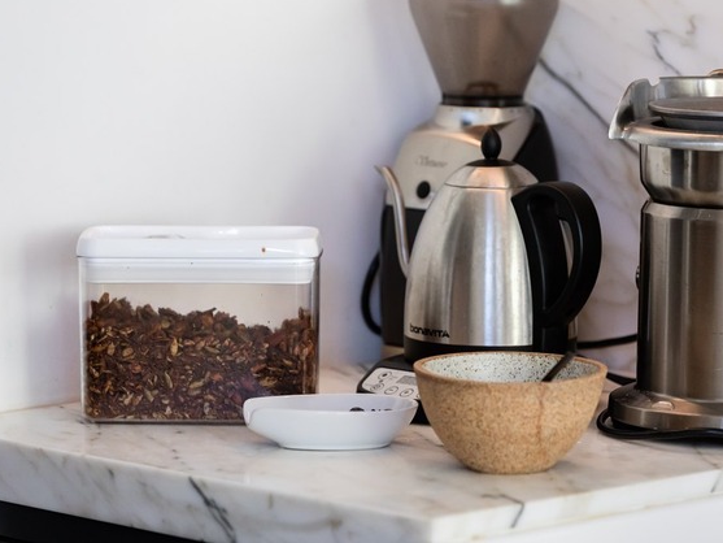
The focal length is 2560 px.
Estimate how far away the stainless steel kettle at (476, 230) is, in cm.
205.6
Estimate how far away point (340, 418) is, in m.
1.913
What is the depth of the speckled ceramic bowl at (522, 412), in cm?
183.6
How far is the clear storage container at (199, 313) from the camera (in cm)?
199.6
